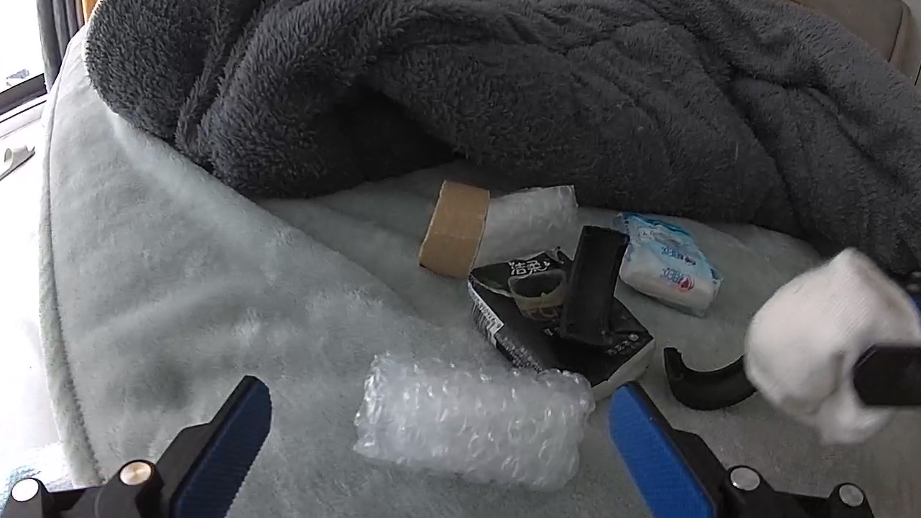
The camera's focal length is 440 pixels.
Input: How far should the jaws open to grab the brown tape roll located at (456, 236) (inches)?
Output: 0.9
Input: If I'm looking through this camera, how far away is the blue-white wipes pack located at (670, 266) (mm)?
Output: 199
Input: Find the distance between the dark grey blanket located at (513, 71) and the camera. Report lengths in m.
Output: 0.215
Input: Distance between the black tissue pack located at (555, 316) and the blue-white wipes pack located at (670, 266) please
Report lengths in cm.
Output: 7.6
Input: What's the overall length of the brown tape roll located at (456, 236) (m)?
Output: 0.041
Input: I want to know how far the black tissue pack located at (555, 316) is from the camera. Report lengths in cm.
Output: 17.3
